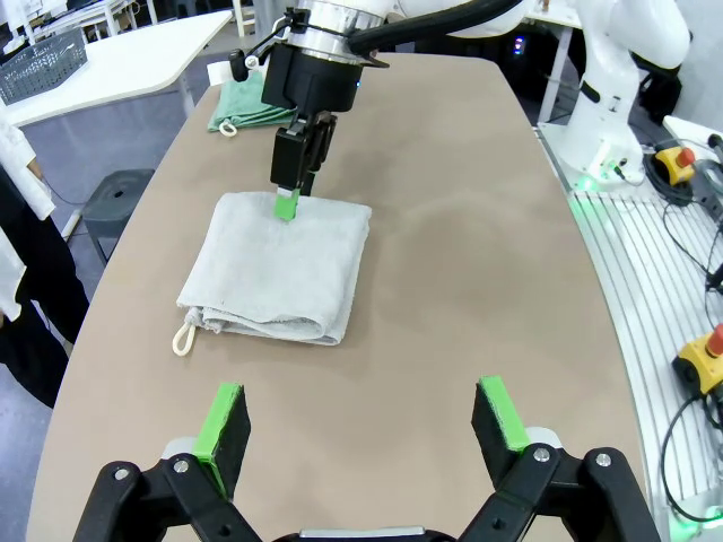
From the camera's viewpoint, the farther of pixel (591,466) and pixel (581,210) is pixel (581,210).
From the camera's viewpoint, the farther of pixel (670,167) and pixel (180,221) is pixel (670,167).
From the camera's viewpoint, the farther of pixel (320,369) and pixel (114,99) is pixel (114,99).
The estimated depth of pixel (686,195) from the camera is 70.5 cm.
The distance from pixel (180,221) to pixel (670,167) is 98.1 cm.
